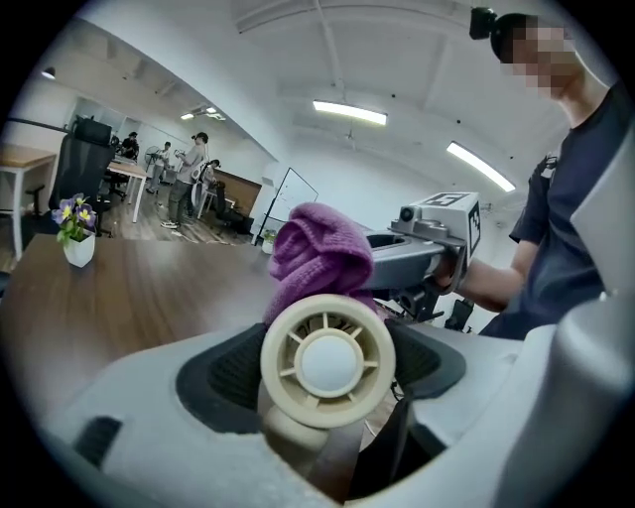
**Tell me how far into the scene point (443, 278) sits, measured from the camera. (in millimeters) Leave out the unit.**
134

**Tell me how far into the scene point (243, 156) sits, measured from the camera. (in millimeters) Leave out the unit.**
3813

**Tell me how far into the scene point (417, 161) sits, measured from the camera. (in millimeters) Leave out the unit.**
2592

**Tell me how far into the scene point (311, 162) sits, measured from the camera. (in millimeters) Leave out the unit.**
3433

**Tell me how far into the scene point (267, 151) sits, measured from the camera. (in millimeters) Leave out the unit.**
2988

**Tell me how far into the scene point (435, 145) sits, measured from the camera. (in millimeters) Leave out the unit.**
2025

